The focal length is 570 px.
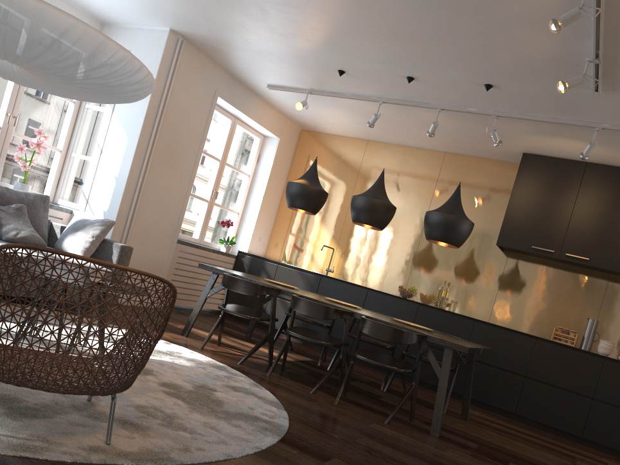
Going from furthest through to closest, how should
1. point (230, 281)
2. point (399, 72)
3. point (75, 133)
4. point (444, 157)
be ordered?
point (444, 157), point (75, 133), point (399, 72), point (230, 281)

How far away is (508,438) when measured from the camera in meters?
4.66

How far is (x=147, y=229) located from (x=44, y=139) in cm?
130

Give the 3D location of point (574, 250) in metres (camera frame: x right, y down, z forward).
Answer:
(2.73, 0.19, 5.92)

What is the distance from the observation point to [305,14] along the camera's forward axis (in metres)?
4.56

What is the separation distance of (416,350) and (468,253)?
1.44 m

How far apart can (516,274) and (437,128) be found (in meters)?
1.91

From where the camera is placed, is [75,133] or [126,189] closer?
[126,189]

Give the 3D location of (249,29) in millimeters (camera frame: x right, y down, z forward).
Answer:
(-535, -1787, 5174)

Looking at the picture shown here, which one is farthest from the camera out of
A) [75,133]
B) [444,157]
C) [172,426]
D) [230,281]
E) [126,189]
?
[444,157]

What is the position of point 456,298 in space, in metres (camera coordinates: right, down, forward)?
(1.76, 0.80, 6.81)

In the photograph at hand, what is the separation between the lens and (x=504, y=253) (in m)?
6.68

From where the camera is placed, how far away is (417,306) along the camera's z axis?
20.6 ft

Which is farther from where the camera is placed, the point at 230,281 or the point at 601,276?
the point at 601,276

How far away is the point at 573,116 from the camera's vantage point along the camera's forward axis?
5003 millimetres

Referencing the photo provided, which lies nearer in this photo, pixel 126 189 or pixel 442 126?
pixel 126 189

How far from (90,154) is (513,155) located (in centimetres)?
4852

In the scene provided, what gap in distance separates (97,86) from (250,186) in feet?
16.3

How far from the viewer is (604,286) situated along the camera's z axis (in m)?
6.15

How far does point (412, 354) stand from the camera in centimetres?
527

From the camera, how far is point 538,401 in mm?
5572

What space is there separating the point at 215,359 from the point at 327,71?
117 inches

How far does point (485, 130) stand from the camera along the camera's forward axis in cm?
602
